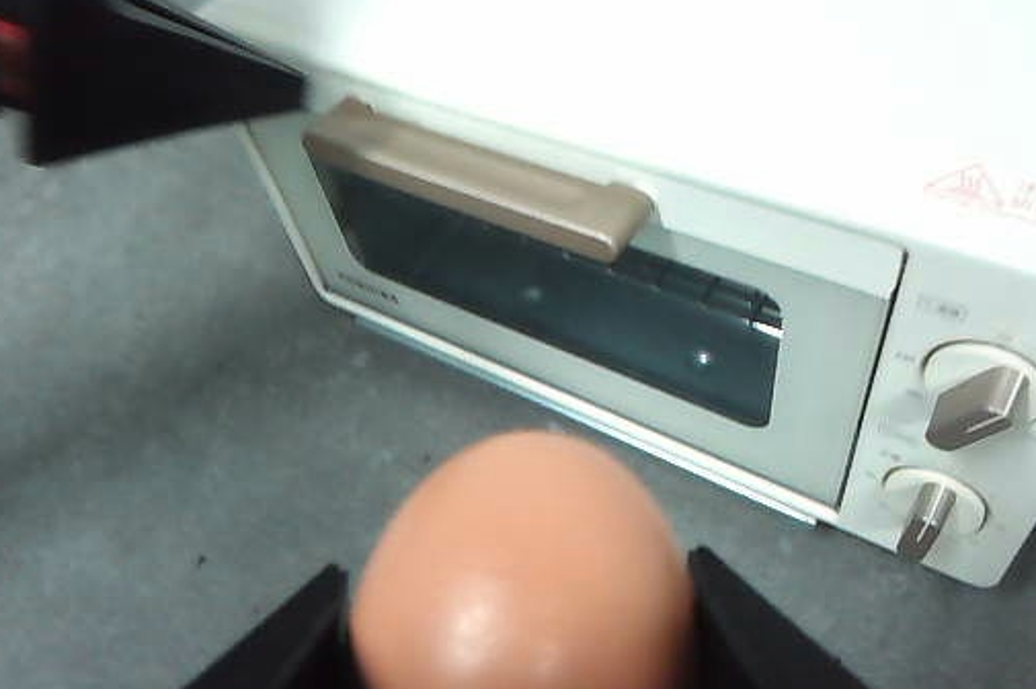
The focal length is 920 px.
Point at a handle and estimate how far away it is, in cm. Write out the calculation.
Pixel: (575, 214)
Edges: (465, 212), (485, 149)
Apparent span = √((485 − 465)² + (212 − 149)²) = 66 px
True span ≈ 2.4 cm
Depth = focal length × true span / apparent span = 920 × 2.4 / 66 = 33.5 cm
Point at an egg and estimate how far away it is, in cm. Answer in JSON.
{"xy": [522, 612], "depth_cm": 9.0}
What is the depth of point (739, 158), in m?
0.290
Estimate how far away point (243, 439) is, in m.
0.509
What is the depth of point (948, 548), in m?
0.361
